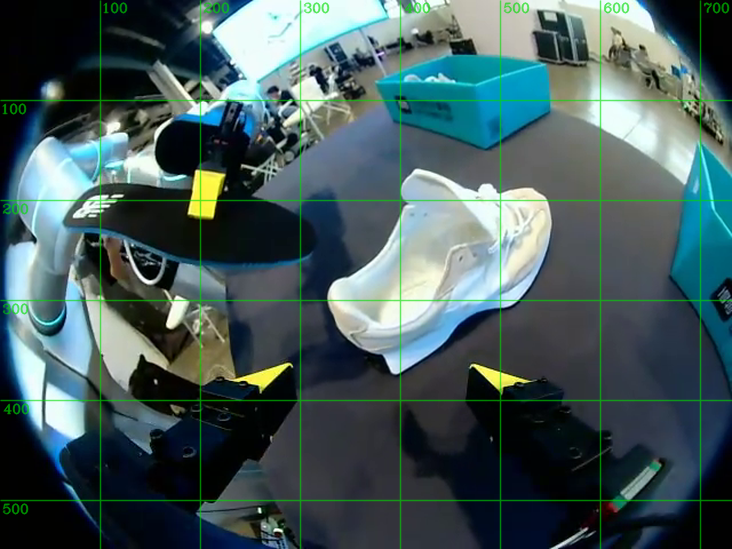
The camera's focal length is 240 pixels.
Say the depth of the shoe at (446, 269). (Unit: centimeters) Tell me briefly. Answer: The depth of the shoe at (446, 269) is 18.3 centimeters.
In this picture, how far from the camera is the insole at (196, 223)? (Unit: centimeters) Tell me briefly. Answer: The scene depth at the insole at (196, 223) is 13.1 centimeters.
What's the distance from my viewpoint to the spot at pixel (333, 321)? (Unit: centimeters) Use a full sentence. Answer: Relative to the camera, the spot at pixel (333, 321) sits at a depth of 33.5 centimeters.
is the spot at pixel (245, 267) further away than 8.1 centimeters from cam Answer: yes
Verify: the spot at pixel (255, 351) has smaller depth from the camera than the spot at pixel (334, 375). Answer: no
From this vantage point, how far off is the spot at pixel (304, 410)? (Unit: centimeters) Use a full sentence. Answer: The estimated depth of the spot at pixel (304, 410) from the camera is 28.1 centimeters.
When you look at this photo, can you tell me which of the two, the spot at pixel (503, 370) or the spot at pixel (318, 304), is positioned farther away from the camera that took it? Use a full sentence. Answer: In this photo, of the spot at pixel (503, 370) and the spot at pixel (318, 304), the more distant one is the spot at pixel (318, 304).
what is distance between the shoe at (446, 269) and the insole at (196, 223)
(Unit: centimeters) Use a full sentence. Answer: distance from the shoe at (446, 269) to the insole at (196, 223) is roughly 19.3 centimeters
